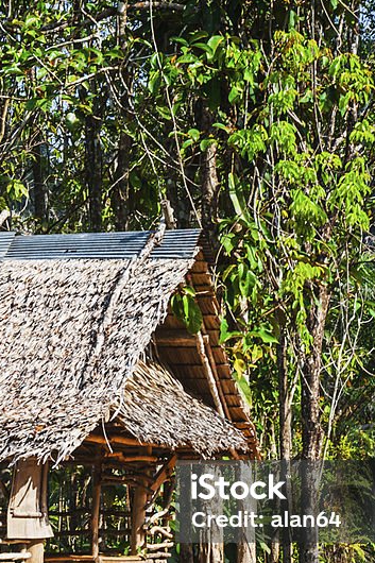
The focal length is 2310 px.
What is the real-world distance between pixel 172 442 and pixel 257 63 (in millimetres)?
4029

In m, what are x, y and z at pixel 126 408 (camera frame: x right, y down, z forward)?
(-0.47, 1.00, 18.13)

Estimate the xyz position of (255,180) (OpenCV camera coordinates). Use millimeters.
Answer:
(686, -1023, 23323)

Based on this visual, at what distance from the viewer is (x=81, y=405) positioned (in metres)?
16.8

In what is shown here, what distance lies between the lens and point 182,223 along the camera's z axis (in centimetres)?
2438

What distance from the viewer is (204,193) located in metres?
22.8

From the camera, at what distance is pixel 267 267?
24258 mm

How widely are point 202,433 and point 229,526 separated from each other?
7623mm

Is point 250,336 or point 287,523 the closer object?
point 250,336

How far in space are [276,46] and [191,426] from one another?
480cm

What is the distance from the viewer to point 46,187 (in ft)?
105

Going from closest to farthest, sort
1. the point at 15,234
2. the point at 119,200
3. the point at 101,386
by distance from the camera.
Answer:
the point at 101,386 → the point at 15,234 → the point at 119,200

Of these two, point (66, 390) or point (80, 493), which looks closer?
point (66, 390)

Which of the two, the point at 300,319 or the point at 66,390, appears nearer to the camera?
the point at 66,390

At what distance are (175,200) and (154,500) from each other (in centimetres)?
479

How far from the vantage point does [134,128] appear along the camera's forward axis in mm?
22723

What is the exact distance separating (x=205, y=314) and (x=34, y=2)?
547 cm

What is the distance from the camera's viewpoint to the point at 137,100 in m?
25.3

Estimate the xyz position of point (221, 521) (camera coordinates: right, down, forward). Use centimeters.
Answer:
(32, 227, 2182)

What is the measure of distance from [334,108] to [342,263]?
3.27 metres

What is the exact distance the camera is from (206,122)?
23127mm

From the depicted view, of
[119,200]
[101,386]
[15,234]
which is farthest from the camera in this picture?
[119,200]

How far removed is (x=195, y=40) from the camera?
2109 cm
